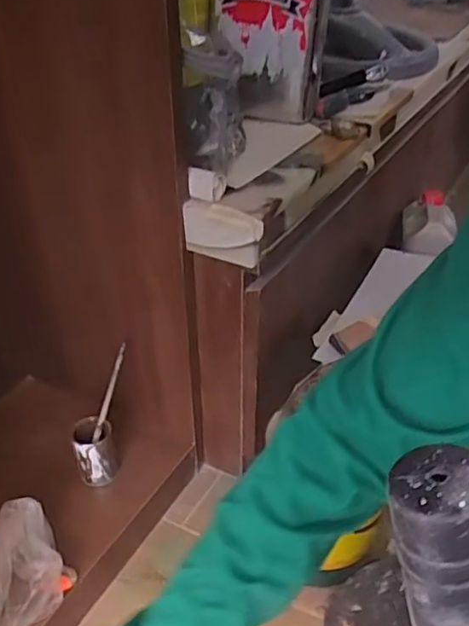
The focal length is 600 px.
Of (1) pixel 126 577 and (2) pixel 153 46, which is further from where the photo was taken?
(2) pixel 153 46

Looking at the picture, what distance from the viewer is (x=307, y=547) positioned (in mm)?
374

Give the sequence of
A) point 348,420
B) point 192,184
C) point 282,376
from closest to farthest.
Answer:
point 348,420 → point 192,184 → point 282,376

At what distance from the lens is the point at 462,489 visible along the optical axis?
5.93 inches

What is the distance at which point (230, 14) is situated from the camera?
897 mm

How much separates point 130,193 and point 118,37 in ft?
0.879

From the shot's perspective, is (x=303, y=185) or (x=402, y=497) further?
(x=303, y=185)

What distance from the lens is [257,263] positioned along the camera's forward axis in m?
0.699

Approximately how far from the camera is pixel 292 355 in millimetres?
822

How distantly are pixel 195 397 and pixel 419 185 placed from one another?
818 millimetres

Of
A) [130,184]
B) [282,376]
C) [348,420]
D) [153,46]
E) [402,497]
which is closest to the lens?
[402,497]

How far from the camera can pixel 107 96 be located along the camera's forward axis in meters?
0.955

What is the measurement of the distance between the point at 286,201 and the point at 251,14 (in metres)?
0.323

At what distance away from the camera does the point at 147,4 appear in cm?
84.8

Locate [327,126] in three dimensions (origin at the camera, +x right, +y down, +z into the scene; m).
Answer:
(0.136, -0.267, 0.906)

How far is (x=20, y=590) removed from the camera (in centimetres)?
64.2

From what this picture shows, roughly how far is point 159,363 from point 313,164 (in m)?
0.335

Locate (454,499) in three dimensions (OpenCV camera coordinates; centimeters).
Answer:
(5.7, 4.8, 14.9)

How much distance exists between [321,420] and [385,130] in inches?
30.66

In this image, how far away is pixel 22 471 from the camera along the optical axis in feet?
2.590

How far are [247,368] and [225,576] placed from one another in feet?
1.441

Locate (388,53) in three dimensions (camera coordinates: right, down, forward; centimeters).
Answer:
(29.2, -48.4, 118.4)
